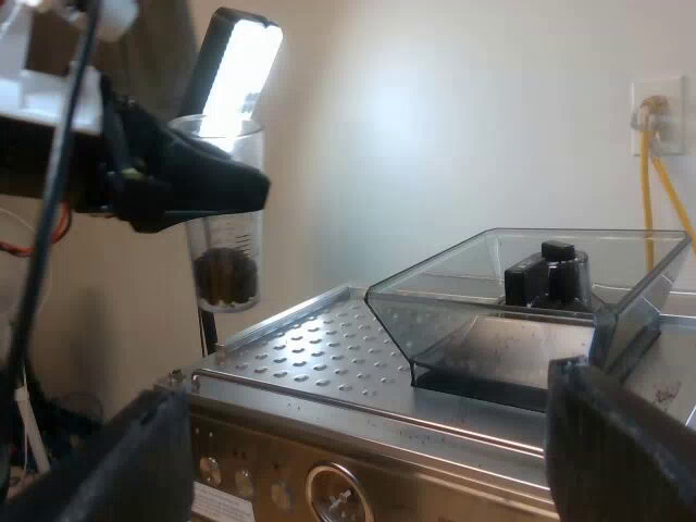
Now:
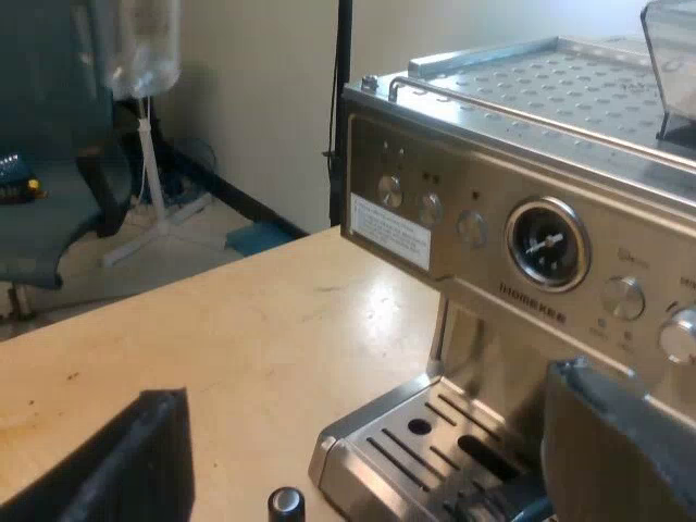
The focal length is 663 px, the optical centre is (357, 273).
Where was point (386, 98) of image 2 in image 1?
[190, 390]
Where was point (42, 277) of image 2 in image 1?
out of view
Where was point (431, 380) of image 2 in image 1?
out of view
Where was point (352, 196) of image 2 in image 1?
hidden
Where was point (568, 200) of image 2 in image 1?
[344, 462]
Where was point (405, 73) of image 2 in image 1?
[213, 356]
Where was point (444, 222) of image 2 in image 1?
[259, 493]
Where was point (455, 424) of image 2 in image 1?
out of view
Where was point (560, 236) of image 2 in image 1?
[349, 492]
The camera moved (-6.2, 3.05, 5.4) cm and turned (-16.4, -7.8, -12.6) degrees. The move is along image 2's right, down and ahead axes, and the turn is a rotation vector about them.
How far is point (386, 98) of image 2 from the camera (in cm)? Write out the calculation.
In image 1: (190, 390)
Lens distortion: small
Corrected for the turn = (190, 390) rotated by (16.4, 7.8, 12.6) degrees = (283, 171)
Shift in x = 283 - 386 = -103 px
Pixels from centre = 283 - 357 = -74 px
Depth = (focal length · move right - pixels from centre · move ahead) / shift = (663 · (-6.2) - (-74) · 5.4) / (-103) = (-4110.6 - (-399.6)) / (-103) = -3711 / (-103) = 36.0 cm
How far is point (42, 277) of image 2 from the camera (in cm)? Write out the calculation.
In image 1: out of view, so can't triangulate
Estimated depth ≈ 129.8 cm
